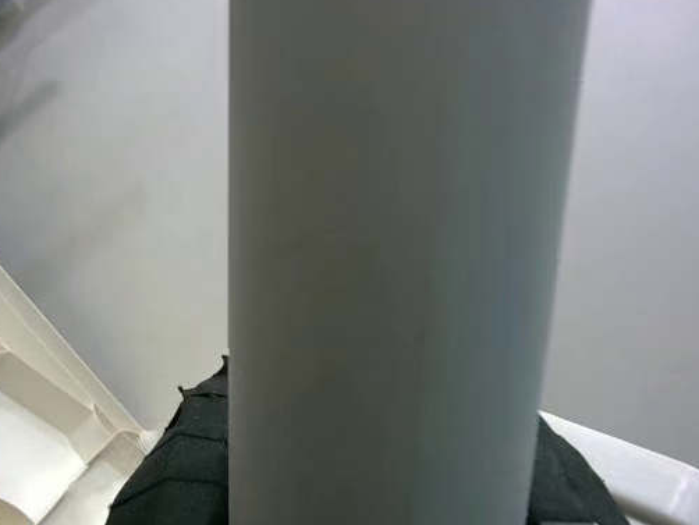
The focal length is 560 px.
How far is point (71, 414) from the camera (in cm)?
48.8
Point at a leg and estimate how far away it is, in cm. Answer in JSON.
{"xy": [403, 327], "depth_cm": 5.8}
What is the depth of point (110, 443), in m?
0.51
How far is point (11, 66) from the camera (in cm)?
73.4
